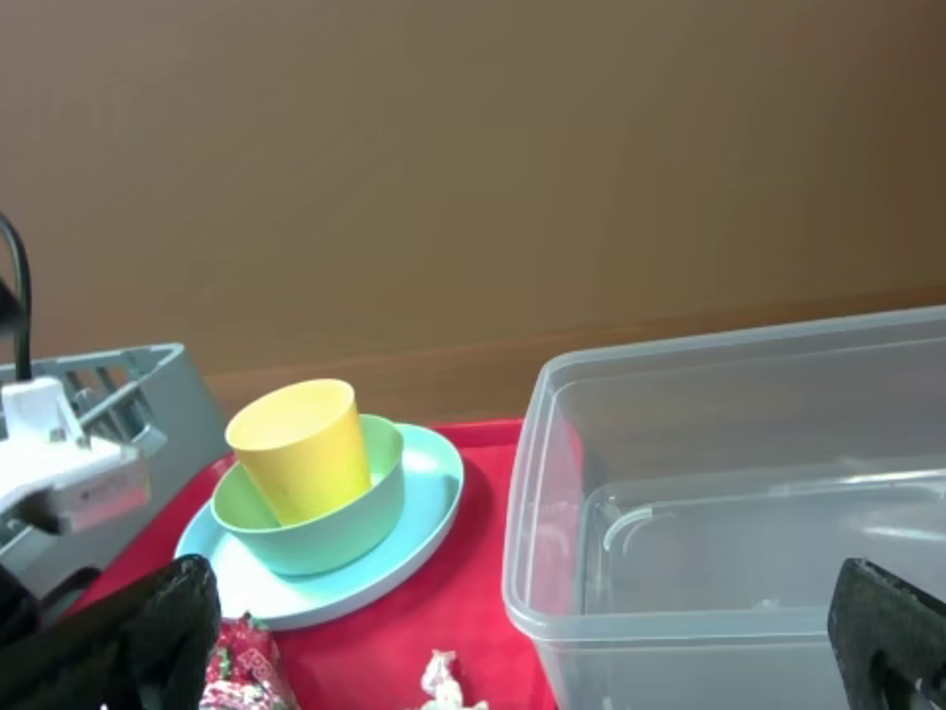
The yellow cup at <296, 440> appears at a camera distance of 13.3 inches.
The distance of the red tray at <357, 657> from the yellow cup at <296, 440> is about 4.5 inches.
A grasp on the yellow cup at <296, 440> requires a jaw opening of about 2.5 inches.
